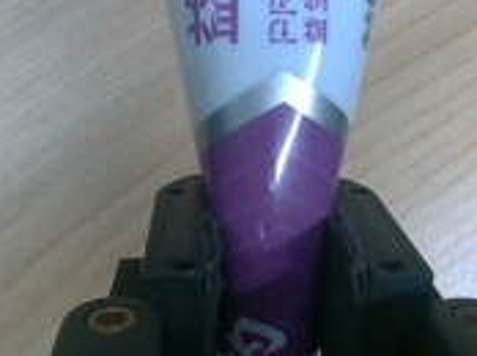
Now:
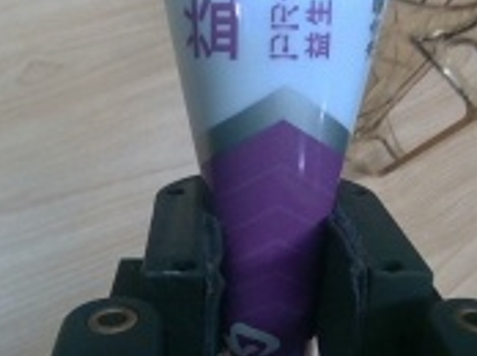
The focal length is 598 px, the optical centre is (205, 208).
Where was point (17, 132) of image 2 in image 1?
out of view
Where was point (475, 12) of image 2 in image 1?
out of view
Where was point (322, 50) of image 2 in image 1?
moved
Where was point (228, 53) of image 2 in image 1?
moved
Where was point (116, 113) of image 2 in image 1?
out of view
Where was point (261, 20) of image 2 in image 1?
moved
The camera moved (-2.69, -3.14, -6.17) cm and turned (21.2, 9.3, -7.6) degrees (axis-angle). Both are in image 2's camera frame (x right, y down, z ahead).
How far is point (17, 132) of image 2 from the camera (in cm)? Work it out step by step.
In image 1: out of view, so can't triangulate
Estimated depth: about 25.9 cm
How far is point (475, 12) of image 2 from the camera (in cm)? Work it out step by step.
In image 1: out of view, so can't triangulate
Estimated depth: about 20.4 cm
